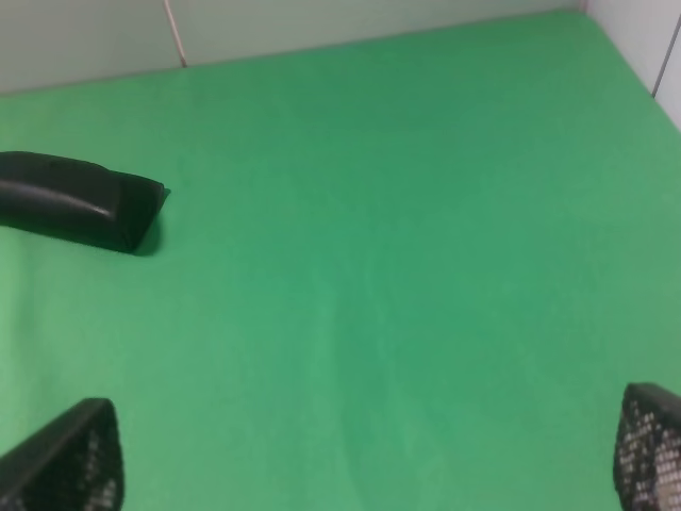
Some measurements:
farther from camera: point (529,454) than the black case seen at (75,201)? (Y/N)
N.
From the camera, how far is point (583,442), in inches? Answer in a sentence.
The range from the camera to point (583,442) is 15in.
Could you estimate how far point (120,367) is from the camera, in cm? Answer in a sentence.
Point (120,367) is at a depth of 43cm.
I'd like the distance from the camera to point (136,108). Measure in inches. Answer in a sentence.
The distance between the lens and point (136,108) is 25in.
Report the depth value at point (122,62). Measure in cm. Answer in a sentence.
Along the camera's viewing axis, point (122,62) is 66cm out.
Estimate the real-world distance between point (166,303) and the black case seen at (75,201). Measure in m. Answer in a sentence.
The Euclidean distance from point (166,303) to the black case seen at (75,201) measures 0.10m.
